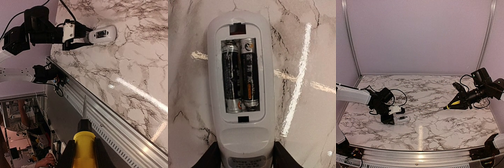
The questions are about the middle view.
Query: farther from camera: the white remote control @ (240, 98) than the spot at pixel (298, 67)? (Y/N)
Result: N
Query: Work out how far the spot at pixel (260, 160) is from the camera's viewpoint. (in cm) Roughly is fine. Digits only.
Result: 7
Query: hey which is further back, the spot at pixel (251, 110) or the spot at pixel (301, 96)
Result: spot at pixel (301, 96)
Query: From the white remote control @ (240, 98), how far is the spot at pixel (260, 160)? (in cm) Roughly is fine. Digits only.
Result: 5
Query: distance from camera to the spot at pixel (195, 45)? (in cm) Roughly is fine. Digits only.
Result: 9
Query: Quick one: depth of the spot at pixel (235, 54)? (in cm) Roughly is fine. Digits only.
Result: 7
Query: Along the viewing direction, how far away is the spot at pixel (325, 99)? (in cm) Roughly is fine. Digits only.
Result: 10
